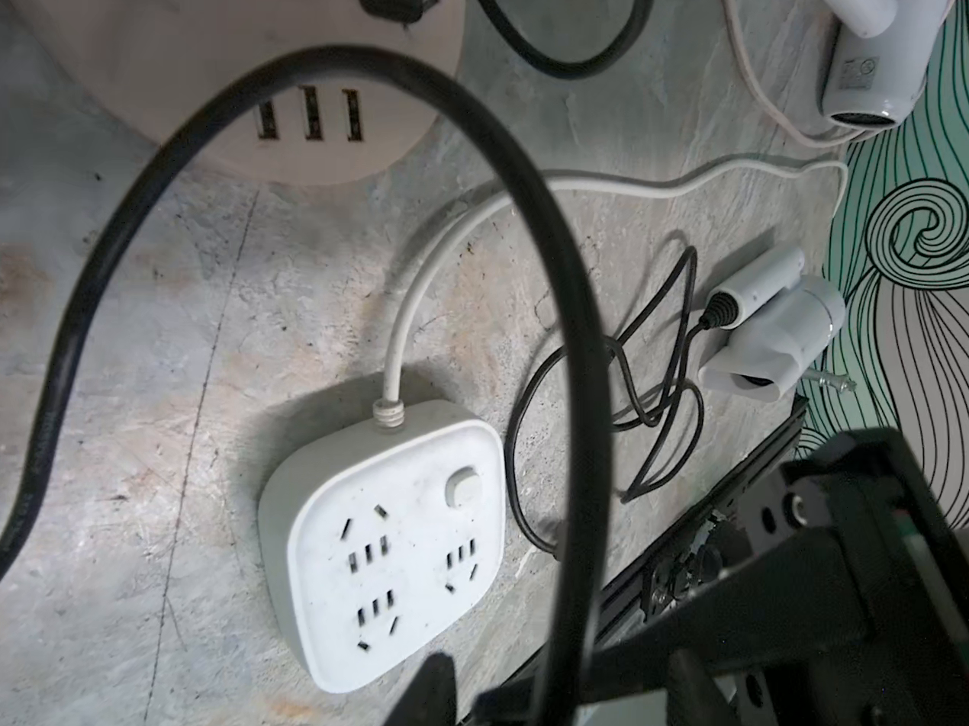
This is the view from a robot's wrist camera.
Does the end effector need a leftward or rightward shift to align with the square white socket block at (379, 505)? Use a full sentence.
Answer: Measured against the claw, the square white socket block at (379, 505) lies left.
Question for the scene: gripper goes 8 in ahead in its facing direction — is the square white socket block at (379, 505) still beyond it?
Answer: No.
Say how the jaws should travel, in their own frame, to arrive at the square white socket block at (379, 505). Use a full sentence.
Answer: Measured from the fingertips in the gripper's frame, the square white socket block at (379, 505) lies 2.6 in left, 1.5 in down and 3.5 in forward.
